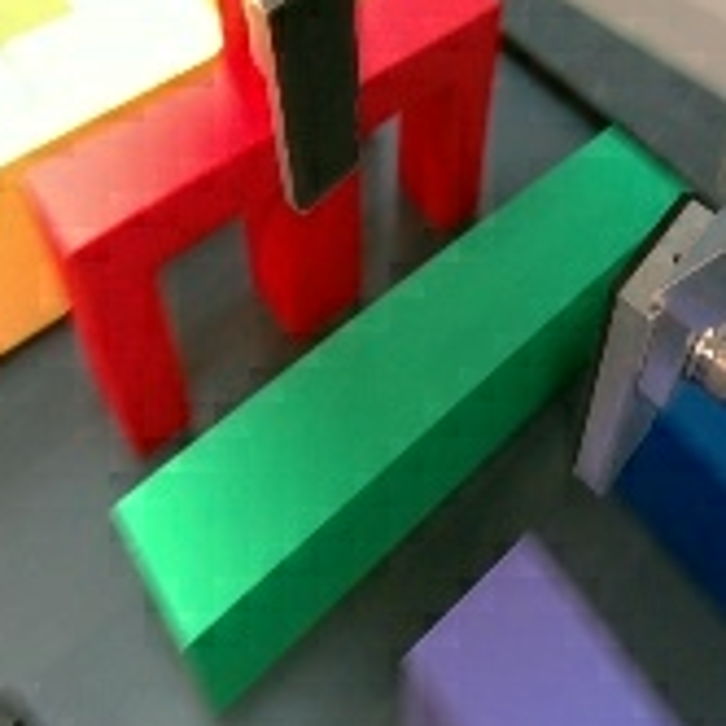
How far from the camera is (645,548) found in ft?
0.676

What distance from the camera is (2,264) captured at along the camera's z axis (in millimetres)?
228

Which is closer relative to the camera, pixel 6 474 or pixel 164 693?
pixel 164 693

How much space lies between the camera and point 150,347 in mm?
206

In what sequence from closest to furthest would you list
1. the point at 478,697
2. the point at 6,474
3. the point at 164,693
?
the point at 478,697 < the point at 164,693 < the point at 6,474

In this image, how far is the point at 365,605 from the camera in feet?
0.649

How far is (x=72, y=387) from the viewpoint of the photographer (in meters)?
0.239

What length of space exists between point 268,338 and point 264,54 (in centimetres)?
10.4

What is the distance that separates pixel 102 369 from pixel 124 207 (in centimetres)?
4.3

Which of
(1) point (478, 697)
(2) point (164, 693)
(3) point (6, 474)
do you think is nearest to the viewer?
(1) point (478, 697)

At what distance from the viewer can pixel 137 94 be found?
0.232 meters

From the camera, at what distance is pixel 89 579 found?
7.98 inches

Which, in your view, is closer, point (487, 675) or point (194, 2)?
point (487, 675)

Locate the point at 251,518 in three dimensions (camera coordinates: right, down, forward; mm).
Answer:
(-28, 29, 171)

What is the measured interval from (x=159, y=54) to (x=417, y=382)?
12.7 centimetres

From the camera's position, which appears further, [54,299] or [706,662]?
[54,299]

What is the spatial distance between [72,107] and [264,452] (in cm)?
11.1

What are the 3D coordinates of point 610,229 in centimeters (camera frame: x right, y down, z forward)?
(8.3, -3.3, 22.6)

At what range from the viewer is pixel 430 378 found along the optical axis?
7.64 inches

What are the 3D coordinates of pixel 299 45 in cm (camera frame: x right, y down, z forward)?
(-1.4, -5.2, 15.5)

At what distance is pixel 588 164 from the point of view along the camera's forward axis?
0.244 metres

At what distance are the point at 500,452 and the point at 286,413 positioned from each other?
77mm

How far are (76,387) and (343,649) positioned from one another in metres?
0.117
